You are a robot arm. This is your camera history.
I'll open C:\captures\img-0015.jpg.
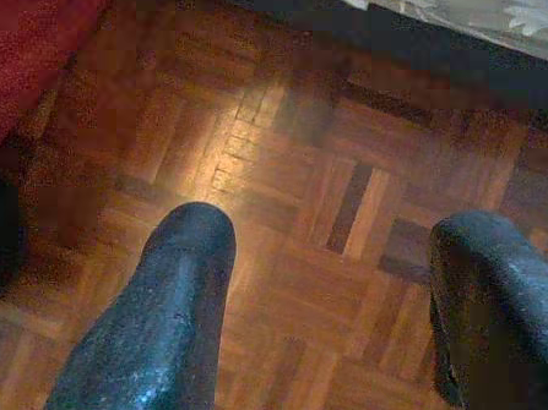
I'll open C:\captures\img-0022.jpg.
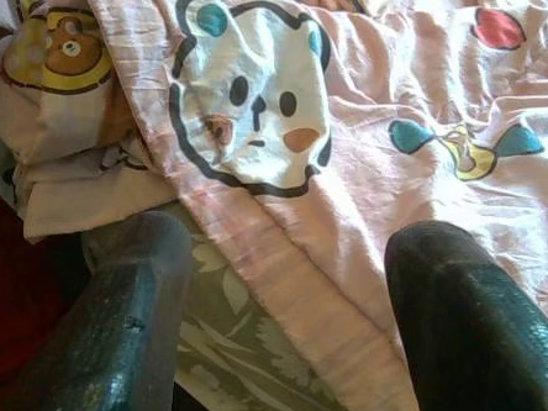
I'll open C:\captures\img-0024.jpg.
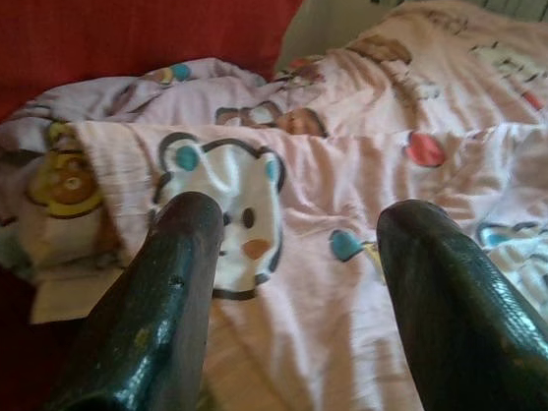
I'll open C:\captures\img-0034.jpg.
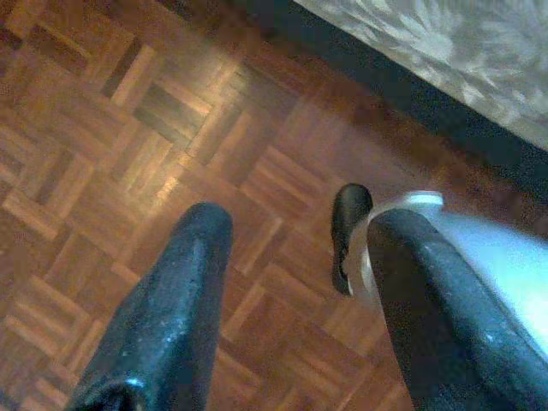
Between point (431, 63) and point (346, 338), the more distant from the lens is point (346, 338).
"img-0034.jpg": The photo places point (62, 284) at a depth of 739 millimeters.
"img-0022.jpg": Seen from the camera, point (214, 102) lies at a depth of 417 millimeters.
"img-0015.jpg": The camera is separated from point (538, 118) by 651 millimeters.
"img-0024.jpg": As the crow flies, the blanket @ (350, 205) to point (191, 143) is 217 millimeters.
